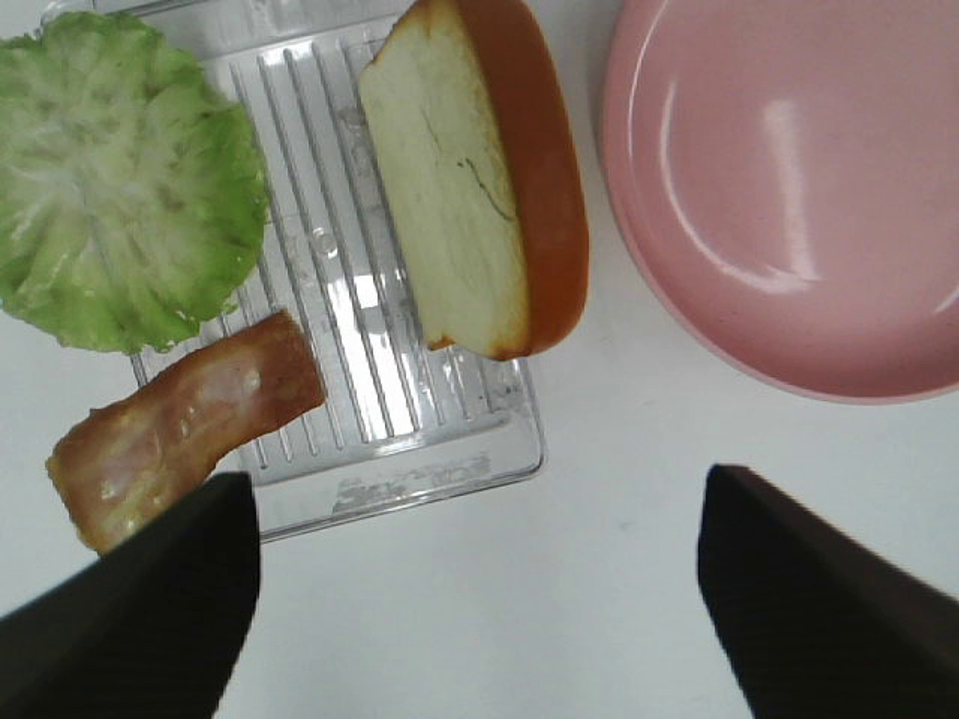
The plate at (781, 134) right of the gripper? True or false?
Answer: true
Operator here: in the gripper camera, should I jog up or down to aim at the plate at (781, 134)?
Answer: Go up to aim at the plate at (781, 134).
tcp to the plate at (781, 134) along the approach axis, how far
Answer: 0.203 m along the approach axis.
